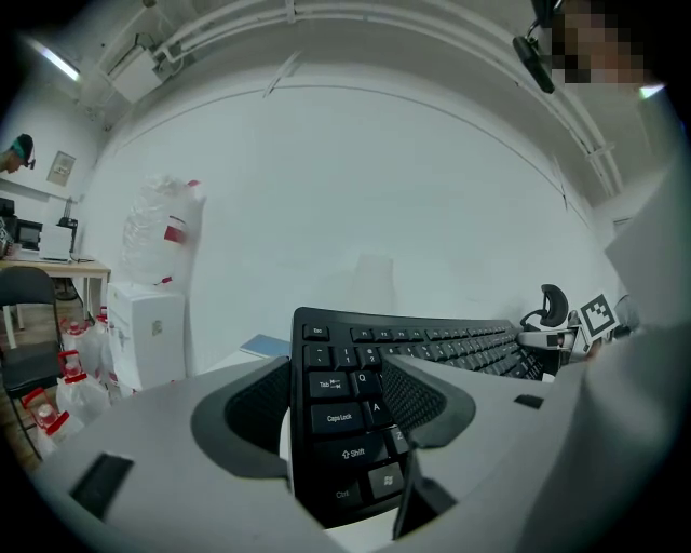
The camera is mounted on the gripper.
how far away is the surface at (246, 171) from the camera in this shot
Roughly 24.9 inches
What's the as-the-crow-flies distance from the surface at (311, 191) to the surface at (246, 171)?
Roughly 14.2 inches
Estimate depth: the surface at (454, 160).
Roughly 25.3 inches
How far away from the viewer does the surface at (311, 191) sit?
Roughly 24.8 inches
From where this photo was taken, how far away is the surface at (392, 302)?
Roughly 24.3 inches
Please determine how far apart the surface at (456, 252) and the surface at (489, 260) are.
Roughly 8.4 inches
